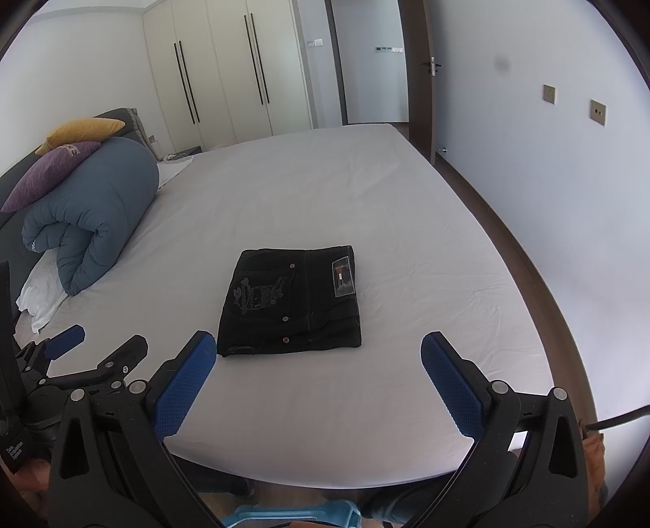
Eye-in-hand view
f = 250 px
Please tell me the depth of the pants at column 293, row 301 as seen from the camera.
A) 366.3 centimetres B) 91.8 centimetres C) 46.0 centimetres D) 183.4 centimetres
C
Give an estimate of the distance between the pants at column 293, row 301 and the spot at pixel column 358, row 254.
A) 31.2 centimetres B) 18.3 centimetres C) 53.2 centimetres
B
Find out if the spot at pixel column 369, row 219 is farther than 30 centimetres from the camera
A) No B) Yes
B
